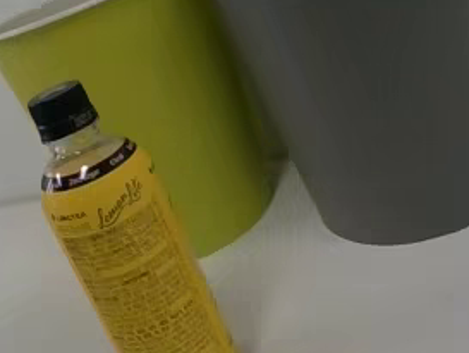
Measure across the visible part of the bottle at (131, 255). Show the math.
Real span ≈ 6.0 cm
Edge pixels: (80, 279), (183, 231)
Apparent span = √((183 - 80)² + (279 - 231)²) = 114 px
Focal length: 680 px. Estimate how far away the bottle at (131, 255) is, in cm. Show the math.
Distance = focal length × real span / apparent span = 680 × 6.0 / 114 = 35.8 cm
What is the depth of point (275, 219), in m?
0.577
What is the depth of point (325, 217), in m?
0.523
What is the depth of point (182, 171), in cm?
53.1
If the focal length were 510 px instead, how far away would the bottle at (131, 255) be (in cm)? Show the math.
Distance = focal length × real span / apparent span = 510 × 6.0 / 114 = 26.8 cm
